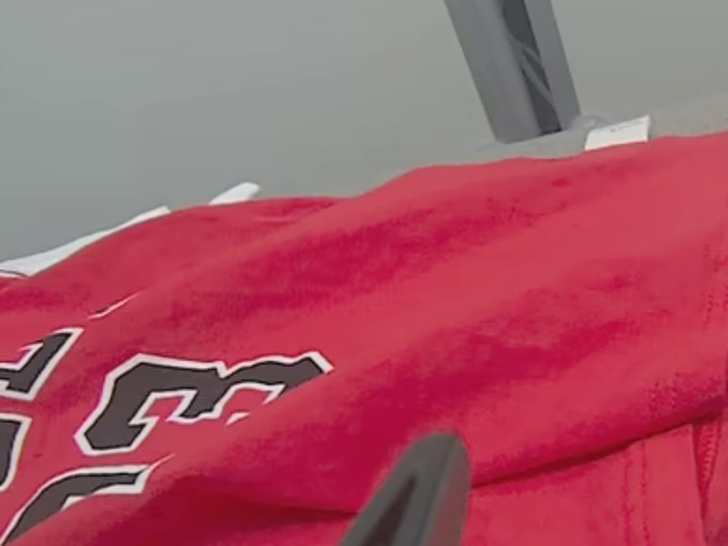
Point column 109, row 468 — depth? Give it in m. Just the number. -> 0.301
Point column 373, row 8 — depth? Give it in m. Just the number. -> 0.671
Point column 478, row 369 — depth? Give it in m. Just the number. -> 0.251
Point column 300, row 251 — depth? Give it in m. Just the number. -> 0.341
Point column 27, row 376 — depth? Give it in m. Just the number. -> 0.335
Point column 17, row 292 — depth? Give it in m. Just the number. -> 0.413
Does point column 547, row 500 lie beyond 0.1 m of the camera? Yes or no? -> yes
If I drew a straight line from point column 547, row 500 to point column 17, row 292, how long would it be? Give it in m. Just the number. -> 0.264
